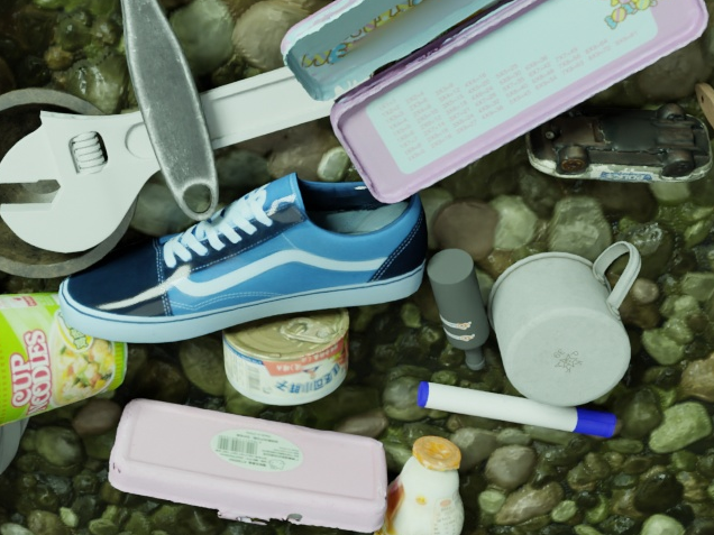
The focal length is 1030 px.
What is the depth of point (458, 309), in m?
0.687
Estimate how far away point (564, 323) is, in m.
0.650
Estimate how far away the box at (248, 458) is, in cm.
76.9
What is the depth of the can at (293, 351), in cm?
69.8
